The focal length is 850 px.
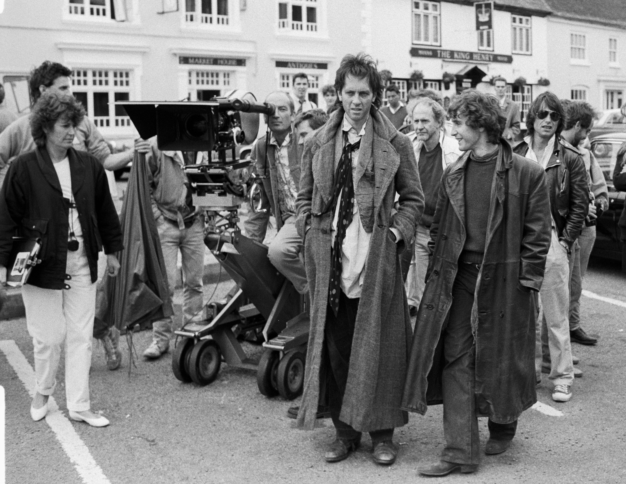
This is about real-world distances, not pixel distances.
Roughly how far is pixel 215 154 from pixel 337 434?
6.40ft

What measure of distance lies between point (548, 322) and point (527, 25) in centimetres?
3358

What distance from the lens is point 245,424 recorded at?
515 cm

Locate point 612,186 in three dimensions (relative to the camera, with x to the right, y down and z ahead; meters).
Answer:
(3.41, -0.63, 9.62)

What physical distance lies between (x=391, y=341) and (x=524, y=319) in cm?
69

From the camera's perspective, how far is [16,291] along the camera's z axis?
791 centimetres

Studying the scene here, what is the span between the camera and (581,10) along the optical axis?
40250 millimetres

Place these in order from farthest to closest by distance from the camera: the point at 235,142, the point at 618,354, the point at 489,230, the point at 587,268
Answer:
the point at 587,268
the point at 618,354
the point at 235,142
the point at 489,230

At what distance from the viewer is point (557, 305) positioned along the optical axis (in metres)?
5.52

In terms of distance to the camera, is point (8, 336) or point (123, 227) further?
point (8, 336)

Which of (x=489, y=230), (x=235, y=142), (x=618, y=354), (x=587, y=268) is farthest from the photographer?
(x=587, y=268)

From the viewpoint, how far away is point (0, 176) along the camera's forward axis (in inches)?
249

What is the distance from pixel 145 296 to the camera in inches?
232

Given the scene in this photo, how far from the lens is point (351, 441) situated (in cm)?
461

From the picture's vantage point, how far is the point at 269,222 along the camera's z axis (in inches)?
273

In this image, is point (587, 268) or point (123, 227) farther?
point (587, 268)

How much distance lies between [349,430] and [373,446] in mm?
156

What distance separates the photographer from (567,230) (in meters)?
5.48

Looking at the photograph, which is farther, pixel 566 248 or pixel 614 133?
pixel 614 133

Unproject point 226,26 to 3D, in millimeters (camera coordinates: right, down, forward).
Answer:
(-2693, -6737, 26422)

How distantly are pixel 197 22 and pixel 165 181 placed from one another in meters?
20.6

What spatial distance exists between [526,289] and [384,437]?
109cm

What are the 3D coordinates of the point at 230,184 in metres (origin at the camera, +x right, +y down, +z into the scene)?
(-0.51, -0.36, 5.25)
